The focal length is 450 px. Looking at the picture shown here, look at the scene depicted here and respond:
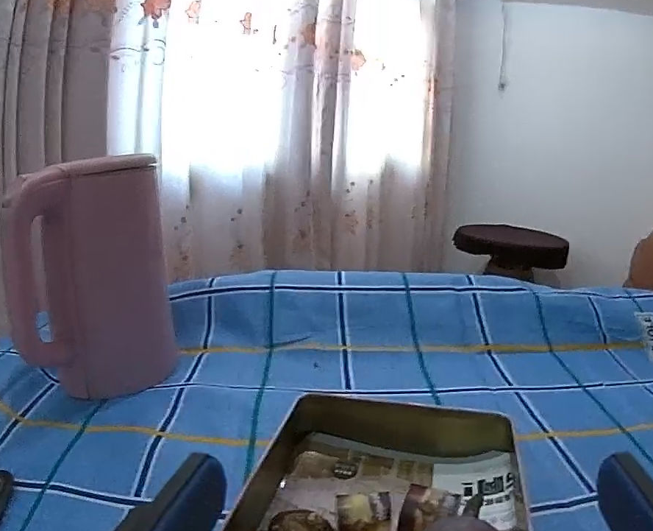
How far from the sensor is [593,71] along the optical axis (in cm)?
209.9

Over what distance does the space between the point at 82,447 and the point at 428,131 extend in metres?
2.337

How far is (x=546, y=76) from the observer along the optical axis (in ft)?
7.437

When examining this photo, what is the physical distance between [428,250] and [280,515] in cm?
241.3

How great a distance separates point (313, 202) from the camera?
1.600 meters

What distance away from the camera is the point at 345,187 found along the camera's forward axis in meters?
1.842

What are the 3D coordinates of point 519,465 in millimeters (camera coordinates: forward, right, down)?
(219, 107, 112)

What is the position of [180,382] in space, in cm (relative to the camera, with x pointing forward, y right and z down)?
(40.7, -14.4, 10.7)

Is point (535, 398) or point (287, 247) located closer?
point (535, 398)

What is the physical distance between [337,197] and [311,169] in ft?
0.939

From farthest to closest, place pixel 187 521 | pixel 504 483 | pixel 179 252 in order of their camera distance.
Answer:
pixel 179 252
pixel 504 483
pixel 187 521

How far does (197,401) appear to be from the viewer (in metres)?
0.375

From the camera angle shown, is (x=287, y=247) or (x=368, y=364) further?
(x=287, y=247)

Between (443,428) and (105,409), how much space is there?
293 millimetres

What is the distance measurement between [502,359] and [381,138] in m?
1.768

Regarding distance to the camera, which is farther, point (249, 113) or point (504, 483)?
point (249, 113)

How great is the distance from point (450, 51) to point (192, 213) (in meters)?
1.869

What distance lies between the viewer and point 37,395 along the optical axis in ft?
1.205

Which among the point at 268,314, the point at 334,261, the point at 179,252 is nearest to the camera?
the point at 268,314

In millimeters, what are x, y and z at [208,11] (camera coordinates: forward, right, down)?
(1105, -361, -722)

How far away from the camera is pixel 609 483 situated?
8.3cm

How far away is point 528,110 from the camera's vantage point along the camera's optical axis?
236.8cm

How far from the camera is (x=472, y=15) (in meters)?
2.414
